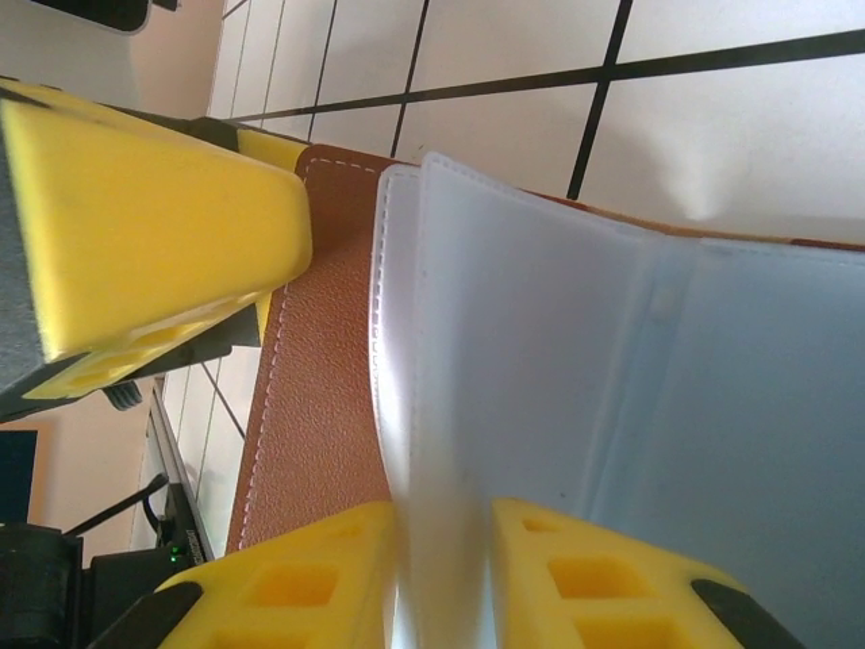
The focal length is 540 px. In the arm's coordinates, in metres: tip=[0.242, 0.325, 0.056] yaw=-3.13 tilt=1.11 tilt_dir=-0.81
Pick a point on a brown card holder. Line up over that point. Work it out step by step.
Brown card holder: at (311, 465)
Spot straight below the gripper: (443, 527)
Offset right in the image ≈ -0.020 m
Offset up in the image ≈ 0.011 m
Image right, in the arm's axes = (cos(yaw), sin(yaw)) = (cos(-3.13), sin(-3.13)) = (-1.000, -0.012)
Image up, in the arm's axes = (-sin(yaw), cos(yaw)) = (0.012, -1.000)
Move = offset right * image right + offset up * image up = -0.020 * (-1.000, -0.012) + 0.011 * (0.012, -1.000) = (0.020, -0.011) m
New position = tip + move = (0.242, 0.325) + (0.020, -0.011) = (0.262, 0.314) m
Distance to move = sqrt(0.020^2 + (-0.011)^2) = 0.023 m
Lined up to begin with (within 0.02 m)? 0.023 >= 0.02, so no
